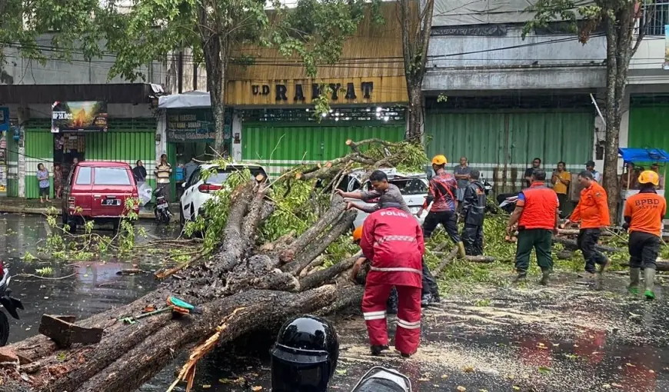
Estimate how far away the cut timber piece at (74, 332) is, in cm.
350.2
